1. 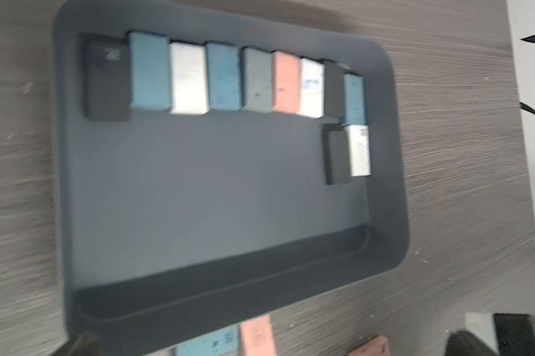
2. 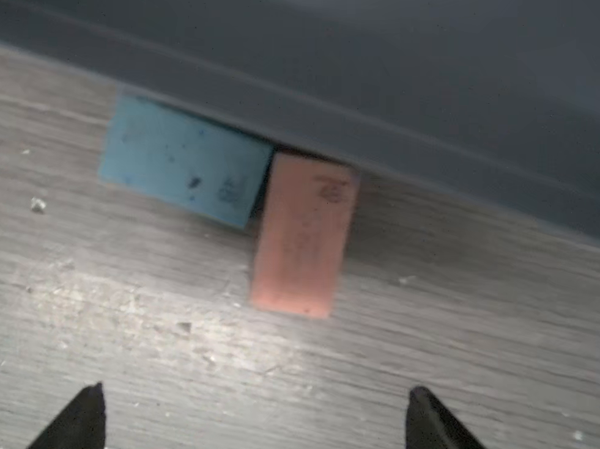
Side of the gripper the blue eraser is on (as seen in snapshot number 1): left
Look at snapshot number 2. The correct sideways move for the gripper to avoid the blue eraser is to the right.
